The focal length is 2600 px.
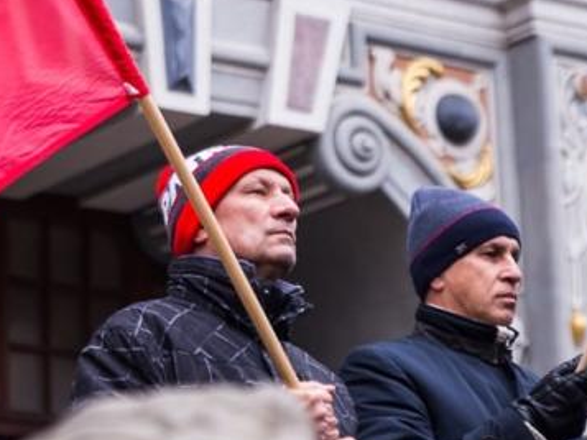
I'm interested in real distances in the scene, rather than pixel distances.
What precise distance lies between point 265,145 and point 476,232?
13.7 feet

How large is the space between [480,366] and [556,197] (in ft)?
14.9

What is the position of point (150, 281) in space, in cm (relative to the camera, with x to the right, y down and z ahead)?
(-51, 22, 921)

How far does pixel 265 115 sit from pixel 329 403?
4.48 meters

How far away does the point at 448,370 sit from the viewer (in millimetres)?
4355

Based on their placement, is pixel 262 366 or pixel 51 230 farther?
pixel 51 230

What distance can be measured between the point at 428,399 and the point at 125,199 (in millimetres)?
4837

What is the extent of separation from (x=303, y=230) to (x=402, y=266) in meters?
0.49

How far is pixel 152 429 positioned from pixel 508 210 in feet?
24.2

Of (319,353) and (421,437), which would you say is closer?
(421,437)

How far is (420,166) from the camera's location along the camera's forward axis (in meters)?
8.80

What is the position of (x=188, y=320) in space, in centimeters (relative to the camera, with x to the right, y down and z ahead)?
(-17, 16, 409)

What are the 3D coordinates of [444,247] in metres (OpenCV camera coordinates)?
(0.26, 0.05, 4.48)

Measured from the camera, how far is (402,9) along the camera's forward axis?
883cm

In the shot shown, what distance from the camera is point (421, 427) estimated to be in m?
4.24

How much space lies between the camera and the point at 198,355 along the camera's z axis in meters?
4.03

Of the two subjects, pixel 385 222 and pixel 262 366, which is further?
pixel 385 222

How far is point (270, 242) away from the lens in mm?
4293

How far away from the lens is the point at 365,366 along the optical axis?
4307 mm

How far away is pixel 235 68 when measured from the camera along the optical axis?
831 cm

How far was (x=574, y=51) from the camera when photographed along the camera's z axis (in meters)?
9.17
